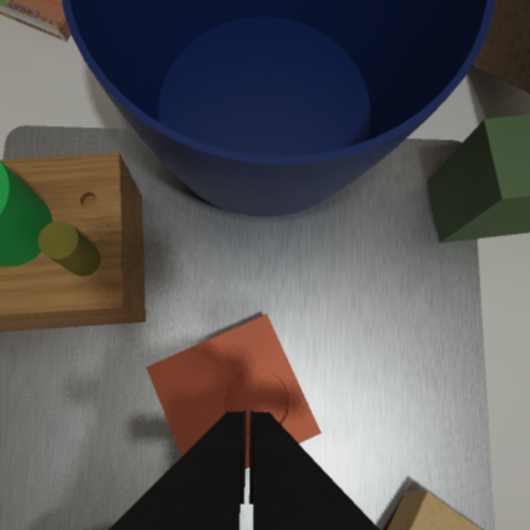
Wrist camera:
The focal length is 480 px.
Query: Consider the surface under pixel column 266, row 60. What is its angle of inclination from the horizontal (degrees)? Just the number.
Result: 0
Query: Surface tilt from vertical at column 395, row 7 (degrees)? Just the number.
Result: 11
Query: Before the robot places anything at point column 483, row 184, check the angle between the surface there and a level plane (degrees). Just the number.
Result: 90
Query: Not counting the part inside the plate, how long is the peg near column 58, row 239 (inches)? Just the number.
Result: 1.4
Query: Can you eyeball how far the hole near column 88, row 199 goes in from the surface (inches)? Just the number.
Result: 0.2
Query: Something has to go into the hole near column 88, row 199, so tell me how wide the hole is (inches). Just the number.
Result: 0.3
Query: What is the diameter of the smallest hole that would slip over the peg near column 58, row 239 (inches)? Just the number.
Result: 0.7
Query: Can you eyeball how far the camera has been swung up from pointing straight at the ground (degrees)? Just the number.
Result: 14
